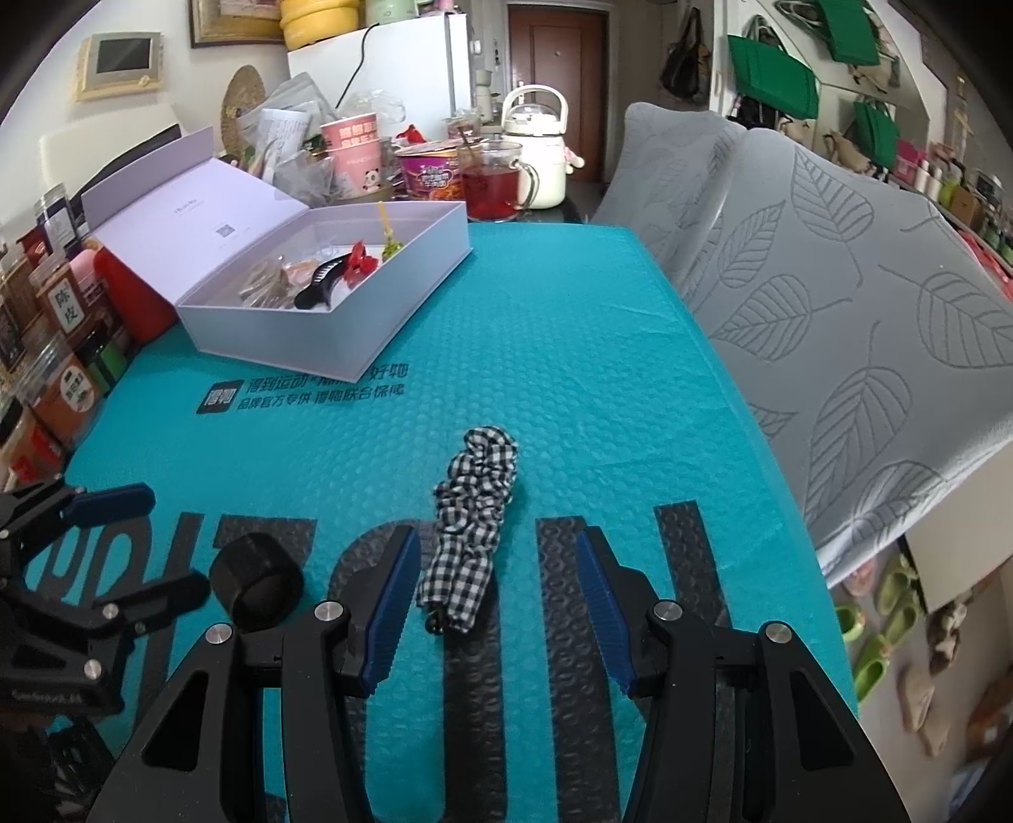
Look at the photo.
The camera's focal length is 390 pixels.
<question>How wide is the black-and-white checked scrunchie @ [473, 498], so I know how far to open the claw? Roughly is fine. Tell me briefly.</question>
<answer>Just about 29 millimeters.</answer>
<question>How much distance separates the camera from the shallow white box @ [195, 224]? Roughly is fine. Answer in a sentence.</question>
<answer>The camera is 301 millimeters from the shallow white box @ [195, 224].</answer>
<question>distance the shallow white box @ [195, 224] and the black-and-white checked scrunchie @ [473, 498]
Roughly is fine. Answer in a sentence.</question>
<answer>I get 452 millimeters.</answer>
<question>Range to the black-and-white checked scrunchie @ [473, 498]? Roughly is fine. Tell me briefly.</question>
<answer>Somewhere near 171 millimeters.</answer>
